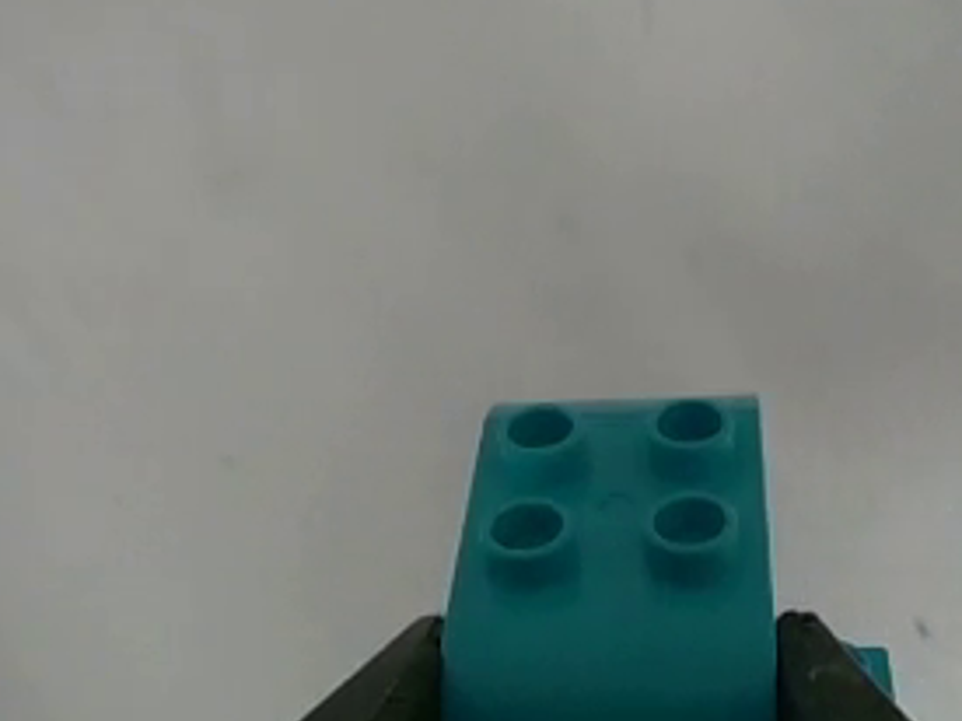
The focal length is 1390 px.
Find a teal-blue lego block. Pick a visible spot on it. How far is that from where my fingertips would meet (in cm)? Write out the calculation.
Where the fingertips would meet: pixel (622, 644), depth ≈ 14.9 cm
Teal-blue lego block: pixel (606, 645), depth ≈ 13.0 cm
Forward = object depth − fingertip depth = 13.0 − 14.9 = -1.9 cm
Right of the fingertips ≈ -0.1 cm
Down from the fingertips ≈ -0.2 cm
Straight-line distance = √(forward² + right² + down²) = √((-1.9)² + (-0.1)² + (-0.2)²) = 1.9 cm
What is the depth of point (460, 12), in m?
0.286
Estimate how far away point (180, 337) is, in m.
0.313
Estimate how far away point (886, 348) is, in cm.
26.3
